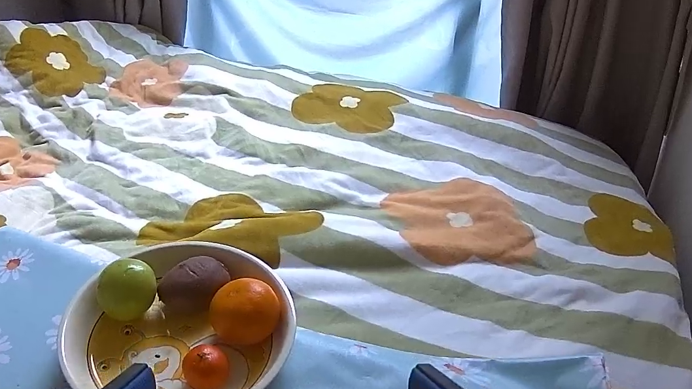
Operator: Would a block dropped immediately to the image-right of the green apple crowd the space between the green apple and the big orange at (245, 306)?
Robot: yes
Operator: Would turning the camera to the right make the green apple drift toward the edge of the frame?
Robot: yes
